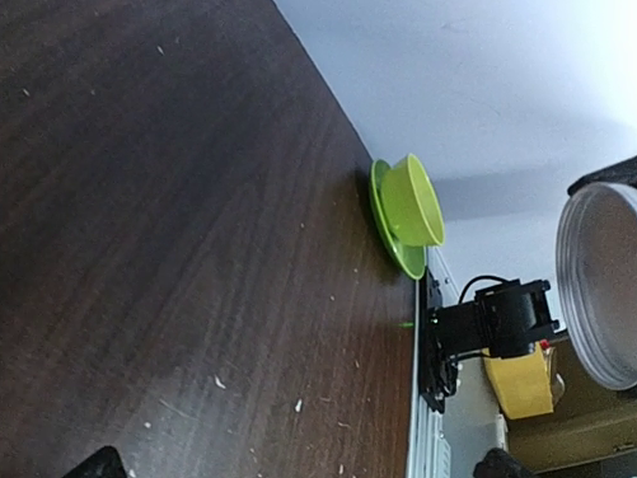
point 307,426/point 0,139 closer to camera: point 0,139
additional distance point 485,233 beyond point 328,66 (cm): 15.3
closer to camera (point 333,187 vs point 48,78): point 48,78
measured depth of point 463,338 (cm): 48.2
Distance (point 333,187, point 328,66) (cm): 21.4
